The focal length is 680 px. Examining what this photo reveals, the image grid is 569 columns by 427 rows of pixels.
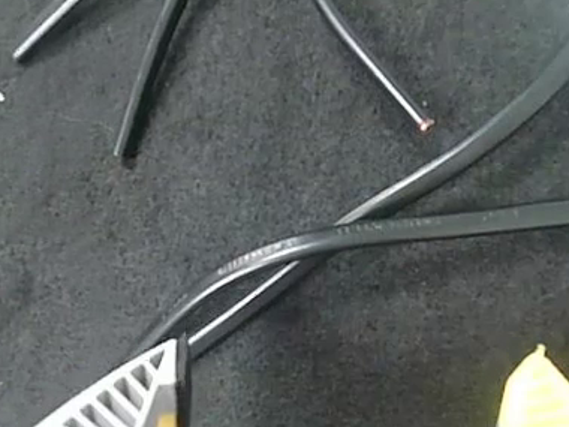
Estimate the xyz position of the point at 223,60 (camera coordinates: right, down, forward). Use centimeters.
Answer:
(-1.3, -3.3, 15.0)

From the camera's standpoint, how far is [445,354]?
0.133 m

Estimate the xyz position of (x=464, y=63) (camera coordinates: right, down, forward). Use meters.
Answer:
(0.036, -0.030, 0.142)

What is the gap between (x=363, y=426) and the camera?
0.133 m

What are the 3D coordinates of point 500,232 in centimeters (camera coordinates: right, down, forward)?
(4.1, 0.4, 13.5)

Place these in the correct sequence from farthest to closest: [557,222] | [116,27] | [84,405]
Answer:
[116,27], [557,222], [84,405]

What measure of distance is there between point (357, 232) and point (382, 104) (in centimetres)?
2.9

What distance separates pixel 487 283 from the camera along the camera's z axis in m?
0.134

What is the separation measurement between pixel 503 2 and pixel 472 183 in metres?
0.037

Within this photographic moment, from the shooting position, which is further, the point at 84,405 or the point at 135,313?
the point at 135,313

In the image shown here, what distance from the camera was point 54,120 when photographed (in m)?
0.154

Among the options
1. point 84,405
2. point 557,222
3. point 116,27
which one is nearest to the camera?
point 84,405

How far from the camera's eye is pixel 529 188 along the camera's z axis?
136mm

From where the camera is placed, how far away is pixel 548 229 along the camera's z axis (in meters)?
0.134

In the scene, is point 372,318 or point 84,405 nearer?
point 84,405

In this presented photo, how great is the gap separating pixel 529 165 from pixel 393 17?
1.60 inches

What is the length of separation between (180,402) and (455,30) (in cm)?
9.1

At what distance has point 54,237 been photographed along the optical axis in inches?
5.90

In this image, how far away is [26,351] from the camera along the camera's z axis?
0.146 m

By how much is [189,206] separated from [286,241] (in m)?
0.024

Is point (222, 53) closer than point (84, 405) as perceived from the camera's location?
No

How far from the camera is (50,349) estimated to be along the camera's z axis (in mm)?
146

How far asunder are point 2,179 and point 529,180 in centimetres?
11.3
